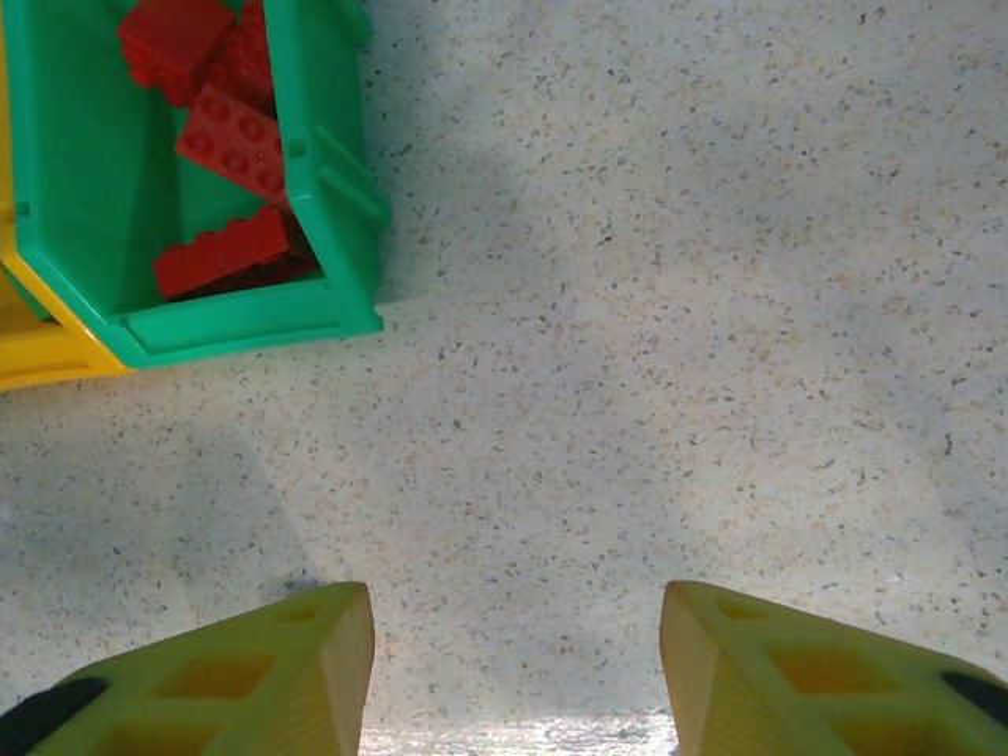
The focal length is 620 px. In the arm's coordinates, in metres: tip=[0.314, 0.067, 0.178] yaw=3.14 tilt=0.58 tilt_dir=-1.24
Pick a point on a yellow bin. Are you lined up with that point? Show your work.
Yellow bin: at (40, 350)
Where the gripper would land: (599, 502)
Error right in the image ≈ -0.239 m
Error up in the image ≈ 0.069 m
Image right, in the arm's axes = (cos(yaw), sin(yaw)) = (cos(3.14), sin(3.14)) = (-1.000, 0.002)
Image up, in the arm's axes = (-sin(yaw), cos(yaw)) = (-0.002, -1.000)
Move = error right × image right + error up × image up = -0.239 × (-1.000, 0.002) + 0.069 × (-0.002, -1.000) = (0.239, -0.069) m
New position = tip + move = (0.314, 0.067) + (0.239, -0.069) = (0.553, -0.002) m
Length of the move = √(0.239² + (-0.069)²) = 0.249 m
Lined up (within 0.02 m)? 0.249 ≥ 0.02, so no
